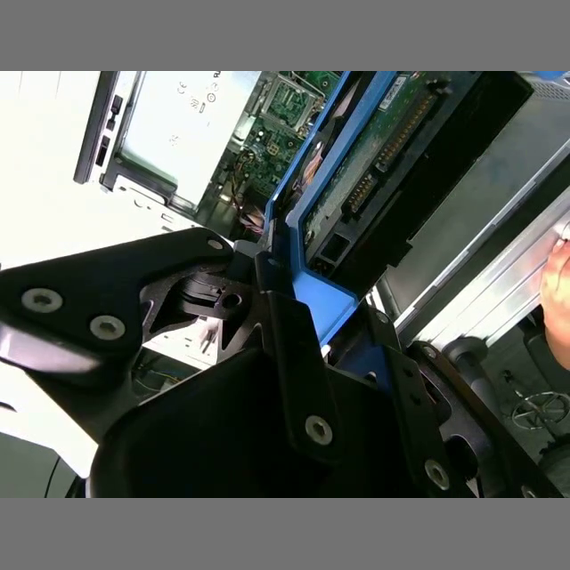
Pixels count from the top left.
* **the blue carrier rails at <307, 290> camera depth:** 12.5 cm
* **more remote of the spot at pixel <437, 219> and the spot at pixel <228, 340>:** The spot at pixel <437, 219>
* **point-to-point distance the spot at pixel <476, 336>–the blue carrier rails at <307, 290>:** 57.7 cm
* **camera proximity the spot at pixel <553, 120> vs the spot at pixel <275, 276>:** The spot at pixel <275, 276>
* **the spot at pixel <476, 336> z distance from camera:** 59.6 cm
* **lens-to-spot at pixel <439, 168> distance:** 10.6 cm
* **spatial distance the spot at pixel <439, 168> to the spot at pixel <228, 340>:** 8.3 cm
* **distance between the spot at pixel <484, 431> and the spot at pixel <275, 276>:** 7.4 cm
